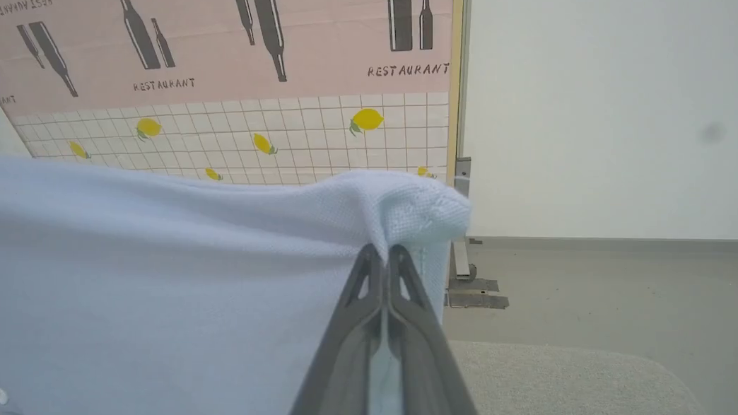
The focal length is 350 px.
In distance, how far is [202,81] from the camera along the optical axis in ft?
2.563

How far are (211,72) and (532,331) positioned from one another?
0.986m

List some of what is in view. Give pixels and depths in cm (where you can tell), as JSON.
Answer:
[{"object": "garment", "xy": [133, 279]}, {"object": "white wall", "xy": [627, 96], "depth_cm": 80.4}]

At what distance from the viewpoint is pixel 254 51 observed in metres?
0.726

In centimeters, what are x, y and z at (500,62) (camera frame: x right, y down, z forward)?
(30.7, -33.6, 81.3)

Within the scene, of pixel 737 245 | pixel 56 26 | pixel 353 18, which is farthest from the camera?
pixel 737 245

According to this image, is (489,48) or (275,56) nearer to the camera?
(275,56)

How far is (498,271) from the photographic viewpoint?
3.433 ft

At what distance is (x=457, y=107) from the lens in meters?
0.715

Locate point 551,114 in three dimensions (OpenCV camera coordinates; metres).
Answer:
(0.451, -0.230, 0.858)

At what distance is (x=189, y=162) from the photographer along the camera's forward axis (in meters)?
0.916

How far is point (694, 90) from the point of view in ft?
2.530

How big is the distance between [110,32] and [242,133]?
33.9 cm

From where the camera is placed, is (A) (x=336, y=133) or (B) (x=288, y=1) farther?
(A) (x=336, y=133)

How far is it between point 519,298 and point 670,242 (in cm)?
49.4

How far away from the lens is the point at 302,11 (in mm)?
667

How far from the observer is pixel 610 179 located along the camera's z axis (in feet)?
3.022

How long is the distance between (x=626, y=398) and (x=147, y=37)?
3.449 feet
